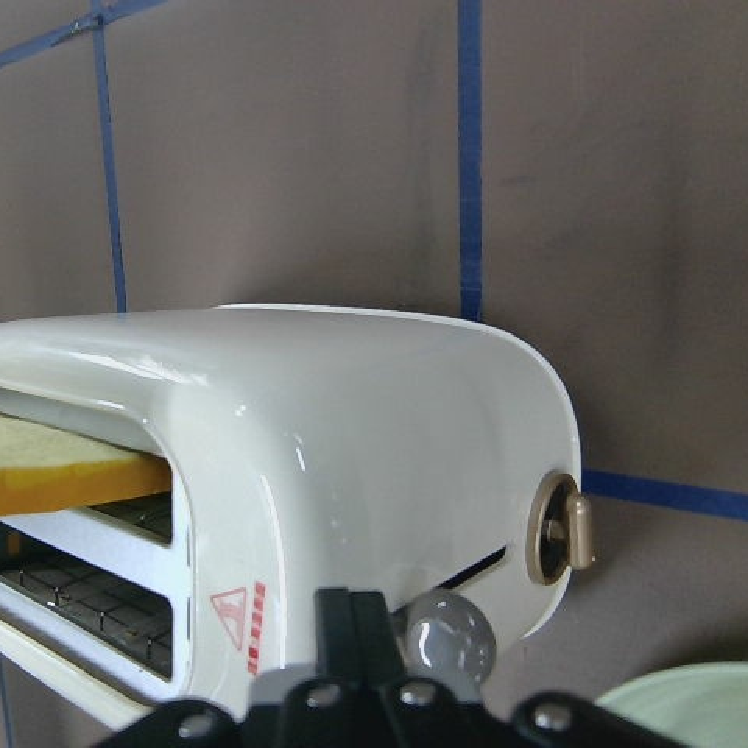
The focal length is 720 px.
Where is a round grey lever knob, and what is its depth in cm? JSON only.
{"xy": [444, 636], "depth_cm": 17.1}
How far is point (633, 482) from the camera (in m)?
0.278
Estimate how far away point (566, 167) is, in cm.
27.5
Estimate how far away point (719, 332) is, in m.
0.251
